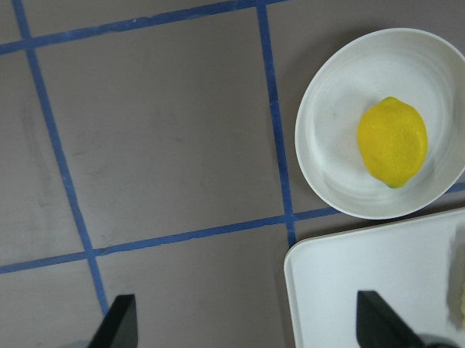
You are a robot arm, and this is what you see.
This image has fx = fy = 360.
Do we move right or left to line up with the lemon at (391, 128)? Right
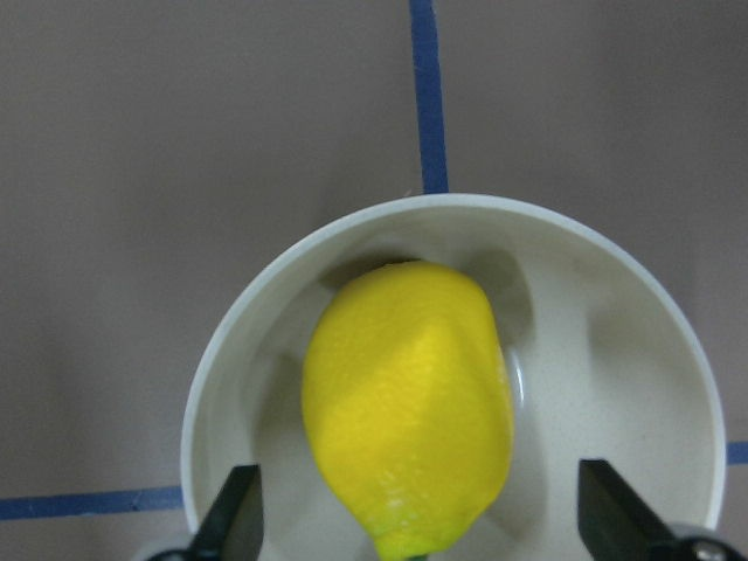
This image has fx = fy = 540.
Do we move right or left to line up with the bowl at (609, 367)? Right
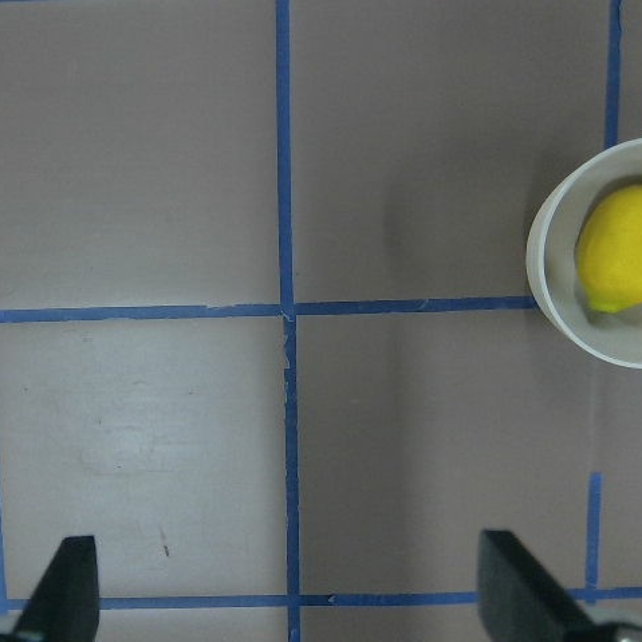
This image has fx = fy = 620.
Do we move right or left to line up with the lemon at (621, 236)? Right
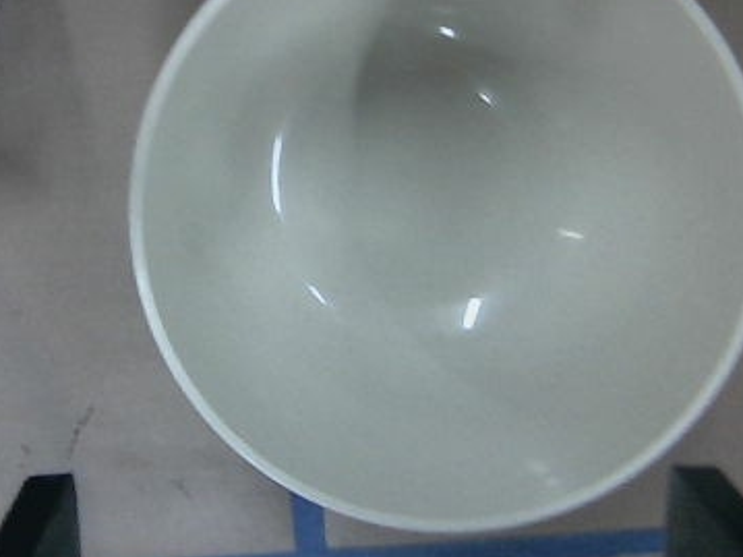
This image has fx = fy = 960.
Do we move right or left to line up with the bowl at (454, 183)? Right
